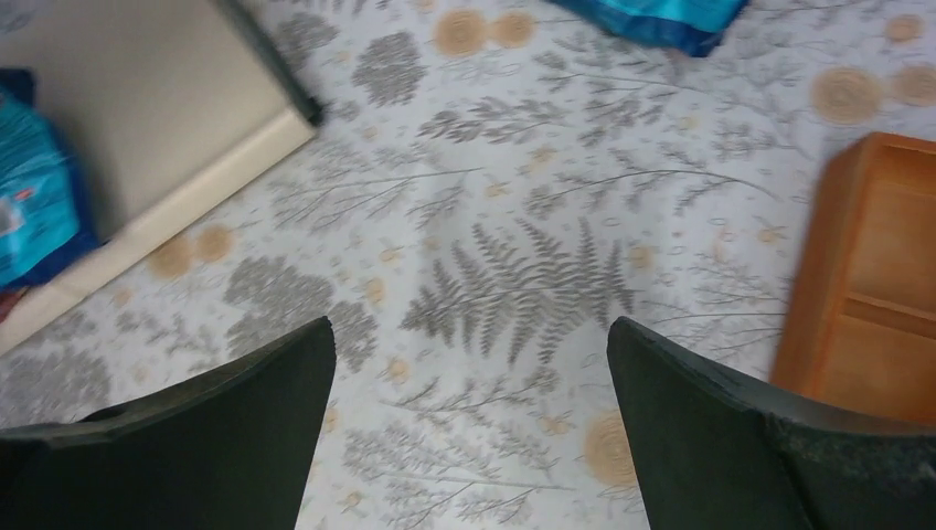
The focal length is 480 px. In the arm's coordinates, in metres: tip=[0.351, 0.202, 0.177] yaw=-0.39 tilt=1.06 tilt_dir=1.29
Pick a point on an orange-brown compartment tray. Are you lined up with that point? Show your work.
Orange-brown compartment tray: pixel (855, 353)
Going straight down, the gripper lands at: (526, 342)
Error right in the picture ~ 0.191 m
Error up in the picture ~ -0.010 m
Picture right, in the arm's axes = (cos(yaw), sin(yaw)) = (cos(-0.39), sin(-0.39)) = (0.925, -0.380)
Picture up, in the arm's axes = (-sin(yaw), cos(yaw)) = (0.380, 0.925)
Move = error right * picture right + error up * picture up = 0.191 * (0.925, -0.380) + (-0.010) * (0.380, 0.925) = (0.173, -0.082) m
Target = tip + move = (0.351, 0.202) + (0.173, -0.082) = (0.524, 0.120) m
Length of the move = sqrt(0.173**2 + (-0.082)**2) = 0.191 m
Lined up (within 0.02 m)? 0.191 >= 0.02, so no
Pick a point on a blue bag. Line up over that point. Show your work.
Blue bag: pixel (683, 24)
Going straight down, the gripper lands at: (526, 342)
Error right in the picture ~ 0.107 m
Error up in the picture ~ 0.194 m
Picture right, in the arm's axes = (cos(yaw), sin(yaw)) = (cos(-0.39), sin(-0.39)) = (0.925, -0.380)
Picture up, in the arm's axes = (-sin(yaw), cos(yaw)) = (0.380, 0.925)
Move = error right * picture right + error up * picture up = 0.107 * (0.925, -0.380) + 0.194 * (0.380, 0.925) = (0.173, 0.139) m
Target = tip + move = (0.351, 0.202) + (0.173, 0.139) = (0.524, 0.341) m
Length of the move = sqrt(0.173**2 + 0.139**2) = 0.222 m
Lined up before the move (within 0.02 m)? 0.222 >= 0.02, so no
